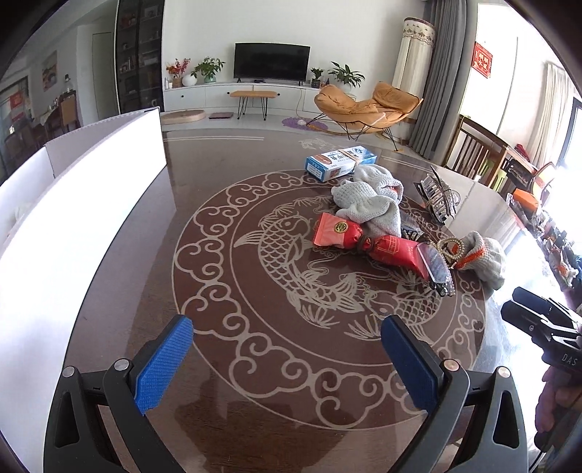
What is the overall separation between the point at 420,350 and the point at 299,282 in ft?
0.43

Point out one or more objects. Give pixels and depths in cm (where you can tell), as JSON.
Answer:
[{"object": "red packet", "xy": [364, 244], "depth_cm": 20.9}, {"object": "table", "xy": [120, 277], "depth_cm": 17.5}, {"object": "box", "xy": [84, 218]}]

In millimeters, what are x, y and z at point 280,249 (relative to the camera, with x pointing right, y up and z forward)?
(-5, 3, 220)

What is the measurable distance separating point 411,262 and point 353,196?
95 millimetres

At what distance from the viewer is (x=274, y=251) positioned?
21.8 centimetres

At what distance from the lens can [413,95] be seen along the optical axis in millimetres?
1377

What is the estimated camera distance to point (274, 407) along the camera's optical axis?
0.12 metres

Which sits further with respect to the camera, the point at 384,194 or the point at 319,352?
the point at 384,194

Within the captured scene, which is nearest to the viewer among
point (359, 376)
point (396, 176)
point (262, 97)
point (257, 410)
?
point (257, 410)

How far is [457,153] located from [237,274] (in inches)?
105.01

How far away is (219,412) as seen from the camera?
11.7 cm

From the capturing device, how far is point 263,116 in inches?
88.84

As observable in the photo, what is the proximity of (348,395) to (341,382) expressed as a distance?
0.46 inches

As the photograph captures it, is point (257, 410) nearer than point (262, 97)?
Yes

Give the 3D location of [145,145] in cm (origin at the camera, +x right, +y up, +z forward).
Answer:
(-19.6, 15.0, 24.5)

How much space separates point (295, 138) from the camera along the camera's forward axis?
443 mm

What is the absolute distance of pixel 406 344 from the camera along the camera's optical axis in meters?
0.08

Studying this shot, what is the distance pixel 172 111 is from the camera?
2.22 m
